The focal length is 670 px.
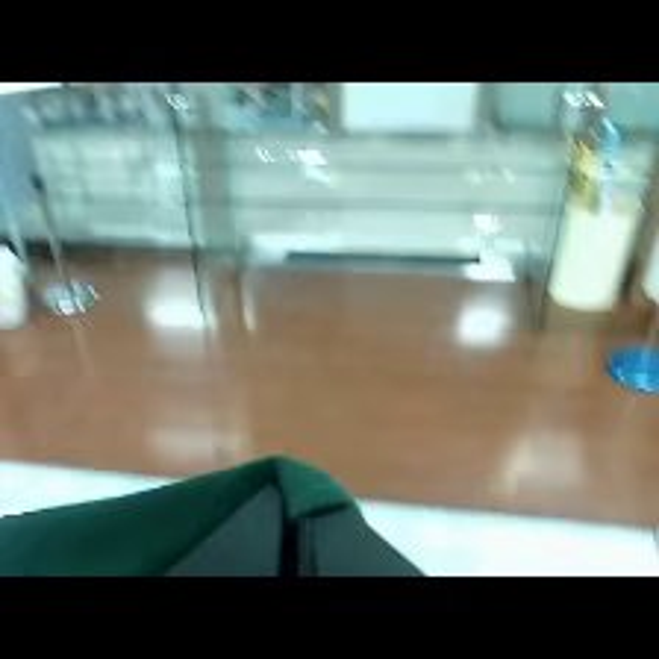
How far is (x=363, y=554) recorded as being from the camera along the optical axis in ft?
0.459
